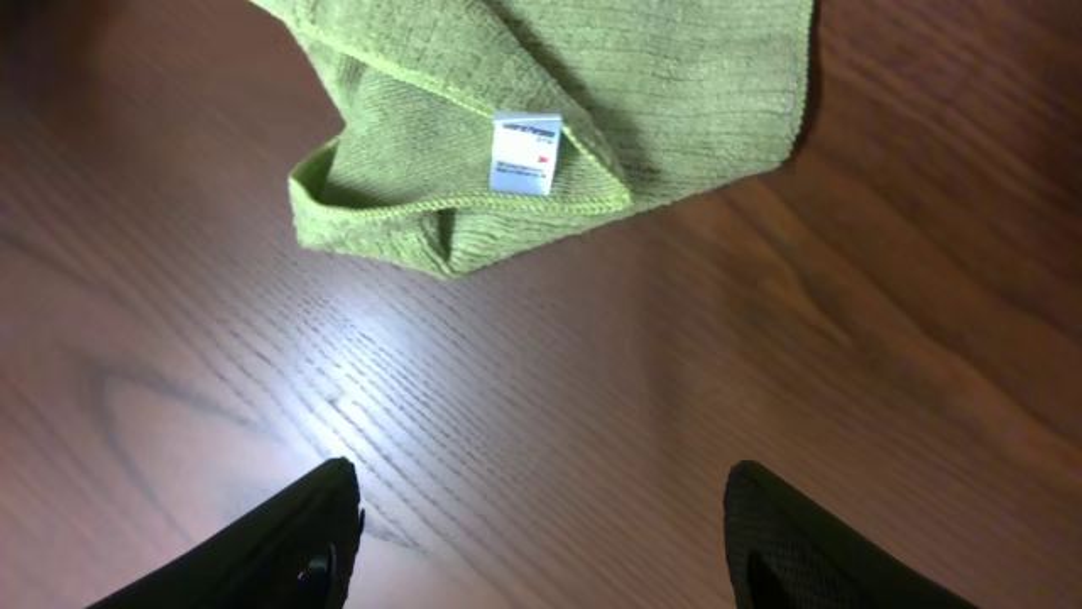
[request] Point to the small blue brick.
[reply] Not visible.
